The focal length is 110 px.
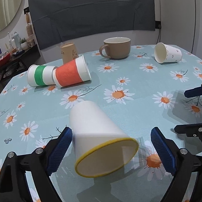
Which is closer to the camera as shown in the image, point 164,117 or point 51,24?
point 164,117

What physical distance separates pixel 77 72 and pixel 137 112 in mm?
160

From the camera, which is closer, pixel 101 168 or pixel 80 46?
pixel 101 168

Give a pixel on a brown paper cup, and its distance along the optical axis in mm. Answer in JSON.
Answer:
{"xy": [67, 52], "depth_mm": 326}

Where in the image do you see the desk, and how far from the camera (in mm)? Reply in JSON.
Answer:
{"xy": [129, 82], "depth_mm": 268}

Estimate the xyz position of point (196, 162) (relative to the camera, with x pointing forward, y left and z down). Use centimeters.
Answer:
(5.1, -7.1, 4.8)

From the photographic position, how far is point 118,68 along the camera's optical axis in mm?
330

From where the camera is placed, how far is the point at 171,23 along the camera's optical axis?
660 millimetres

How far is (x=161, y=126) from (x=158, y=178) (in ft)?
0.286

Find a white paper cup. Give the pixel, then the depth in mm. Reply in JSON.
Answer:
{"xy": [96, 130], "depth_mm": 103}

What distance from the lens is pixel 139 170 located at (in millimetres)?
121

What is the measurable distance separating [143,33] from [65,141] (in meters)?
1.147

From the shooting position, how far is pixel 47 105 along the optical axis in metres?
0.247

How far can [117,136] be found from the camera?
94 millimetres

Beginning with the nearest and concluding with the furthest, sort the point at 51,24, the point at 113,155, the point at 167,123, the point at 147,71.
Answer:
the point at 113,155, the point at 167,123, the point at 147,71, the point at 51,24

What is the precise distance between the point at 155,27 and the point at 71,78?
1083 mm

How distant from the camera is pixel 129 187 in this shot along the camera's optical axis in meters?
0.106

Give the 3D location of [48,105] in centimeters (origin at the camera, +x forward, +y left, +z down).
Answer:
(24.7, 12.7, 1.1)

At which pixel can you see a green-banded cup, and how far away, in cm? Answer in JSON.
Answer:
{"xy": [40, 74], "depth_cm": 27.7}

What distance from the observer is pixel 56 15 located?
68.2 centimetres

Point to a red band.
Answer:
(71, 73)

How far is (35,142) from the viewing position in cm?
17.5

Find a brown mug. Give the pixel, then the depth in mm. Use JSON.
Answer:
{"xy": [116, 47], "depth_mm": 337}
